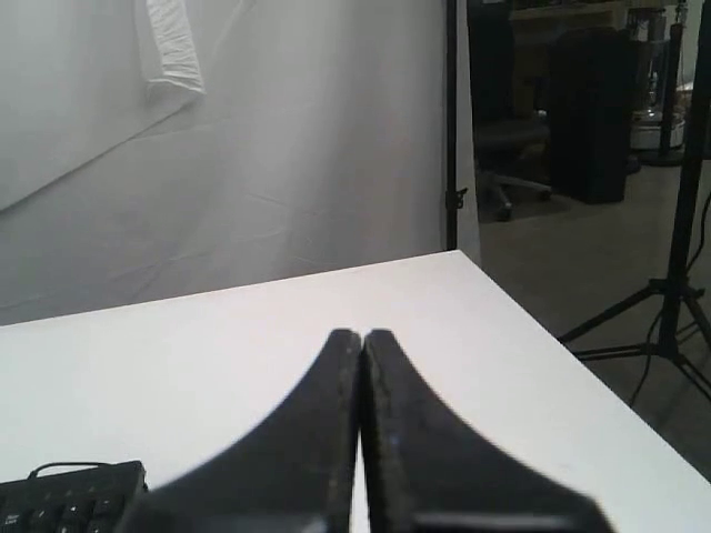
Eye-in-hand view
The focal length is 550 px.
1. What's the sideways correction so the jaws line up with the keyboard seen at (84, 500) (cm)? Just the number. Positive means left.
16.1
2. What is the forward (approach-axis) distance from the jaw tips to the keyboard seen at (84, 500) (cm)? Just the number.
15.7
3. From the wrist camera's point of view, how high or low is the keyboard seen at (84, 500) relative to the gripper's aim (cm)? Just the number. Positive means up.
-18.5
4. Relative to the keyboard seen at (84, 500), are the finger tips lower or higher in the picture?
higher
